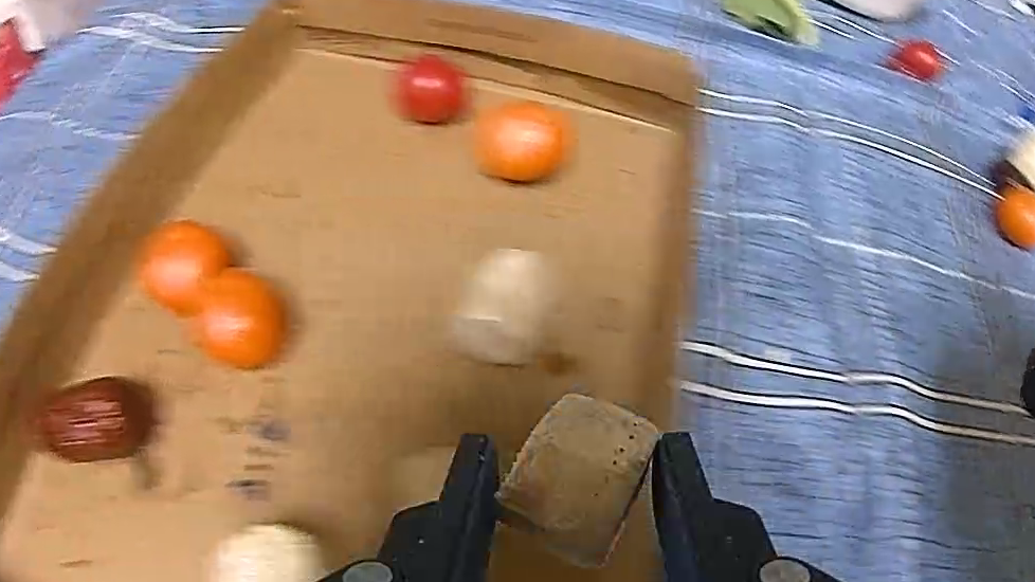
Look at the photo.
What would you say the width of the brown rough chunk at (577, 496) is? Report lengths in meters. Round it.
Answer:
0.02
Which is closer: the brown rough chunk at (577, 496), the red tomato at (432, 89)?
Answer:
brown rough chunk
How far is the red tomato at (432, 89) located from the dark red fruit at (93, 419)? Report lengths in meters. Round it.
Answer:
0.18
